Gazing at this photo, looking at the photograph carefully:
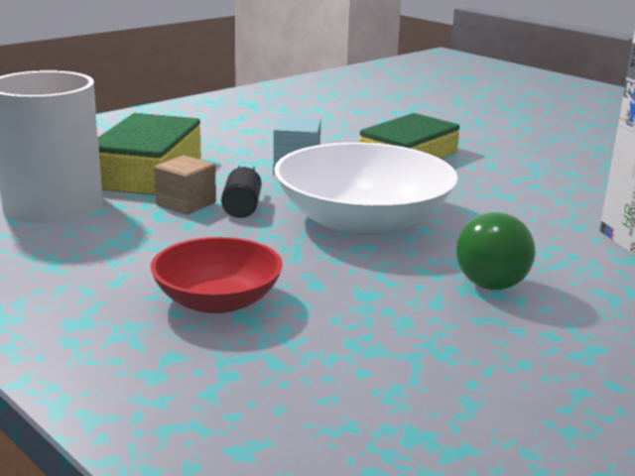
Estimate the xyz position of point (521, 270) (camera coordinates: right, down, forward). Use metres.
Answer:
(0.134, 0.021, 0.573)

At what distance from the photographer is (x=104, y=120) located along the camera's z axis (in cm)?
93.4

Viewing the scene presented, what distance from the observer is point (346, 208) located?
629 mm

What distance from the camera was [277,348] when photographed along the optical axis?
0.52m

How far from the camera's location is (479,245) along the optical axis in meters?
0.57

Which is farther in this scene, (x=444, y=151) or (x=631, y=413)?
(x=444, y=151)

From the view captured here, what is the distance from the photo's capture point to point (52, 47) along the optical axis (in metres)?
5.02

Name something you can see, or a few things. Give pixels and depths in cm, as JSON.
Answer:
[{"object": "bowl", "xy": [216, 273], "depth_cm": 59.5}, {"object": "sponge", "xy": [145, 150], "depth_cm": 72.3}]

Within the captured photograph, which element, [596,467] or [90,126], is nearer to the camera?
[596,467]

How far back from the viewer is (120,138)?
29.54 inches

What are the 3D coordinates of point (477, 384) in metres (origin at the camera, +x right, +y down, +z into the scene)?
(0.090, 0.083, 0.491)

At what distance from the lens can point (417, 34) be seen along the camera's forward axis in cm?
569.3

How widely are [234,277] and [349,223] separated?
102 mm

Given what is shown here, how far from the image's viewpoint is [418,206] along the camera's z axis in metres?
0.64

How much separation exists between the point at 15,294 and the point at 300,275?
19.0cm

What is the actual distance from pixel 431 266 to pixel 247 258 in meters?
0.13

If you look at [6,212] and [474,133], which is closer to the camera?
[6,212]

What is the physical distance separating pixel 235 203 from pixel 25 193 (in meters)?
0.16
